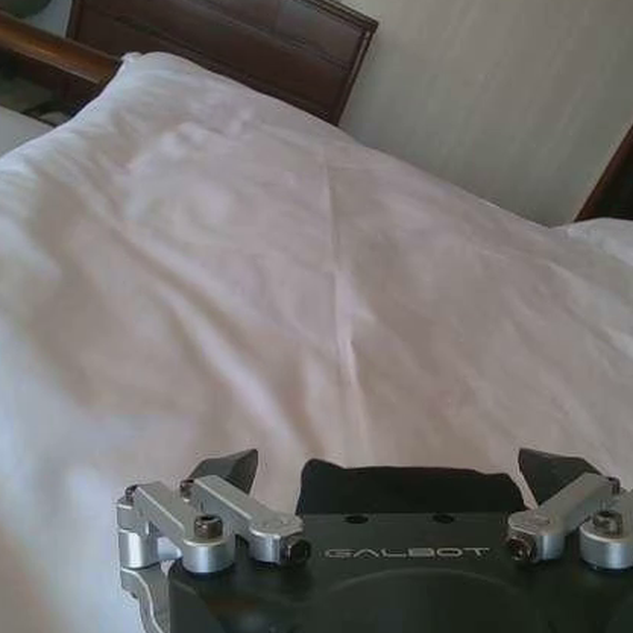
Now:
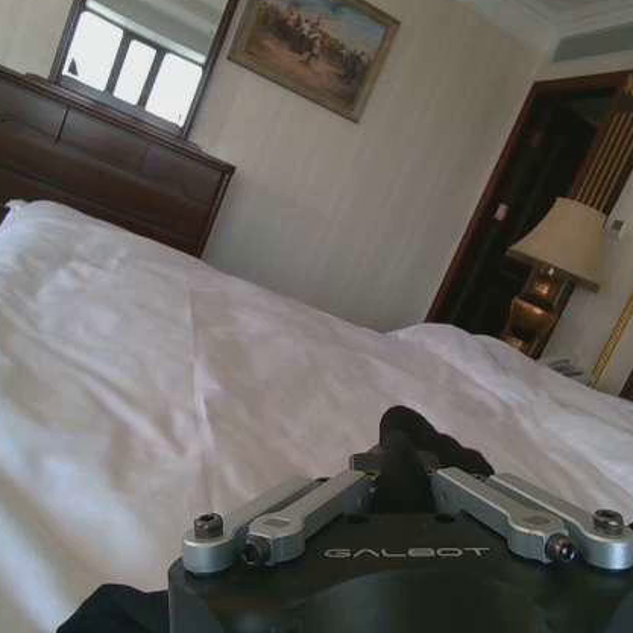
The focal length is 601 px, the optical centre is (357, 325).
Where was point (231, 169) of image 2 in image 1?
[373, 25]
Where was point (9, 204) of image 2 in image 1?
[124, 56]
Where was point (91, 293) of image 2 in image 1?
[201, 165]
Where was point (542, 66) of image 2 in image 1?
out of view
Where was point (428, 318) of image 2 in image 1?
[585, 209]
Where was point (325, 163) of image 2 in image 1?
[482, 18]
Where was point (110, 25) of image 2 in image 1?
out of view
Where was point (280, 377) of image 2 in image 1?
[450, 295]
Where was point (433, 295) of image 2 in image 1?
[594, 182]
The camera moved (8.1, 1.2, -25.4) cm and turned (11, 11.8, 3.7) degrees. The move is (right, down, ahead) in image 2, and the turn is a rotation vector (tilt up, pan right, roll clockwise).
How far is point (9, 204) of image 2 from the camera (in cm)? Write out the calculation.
Match in image 1: (124, 56)
Lens distortion: small
Without the rotation = (124, 56) rotated by (-11, -11.8, -3.7) degrees = (-26, 184)
Disparity in x = -26 - 9 = -35 px
Pixels from centre = -26 - 357 = -383 px
Depth = (focal length × move right - pixels from centre × move ahead) / disparity = (601 × 8.1 - (-383) × (-25.4)) / (-35) = (4868.1 - 9728.2) / (-35) = -4860.1 / (-35) = 138.9 cm
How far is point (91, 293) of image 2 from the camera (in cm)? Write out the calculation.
Match in image 1: (201, 165)
Lens distortion: small
Without the rotation = (201, 165) rotated by (-11, -11.8, -3.7) degrees = (60, 291)
Disparity in x = 60 - 91 = -31 px
Pixels from centre = 60 - 357 = -297 px
Depth = (focal length × move right - pixels from centre × move ahead) / disparity = (601 × 8.1 - (-297) × (-25.4)) / (-31) = (4868.1 - 7543.8) / (-31) = -2675.7 / (-31) = 86.3 cm
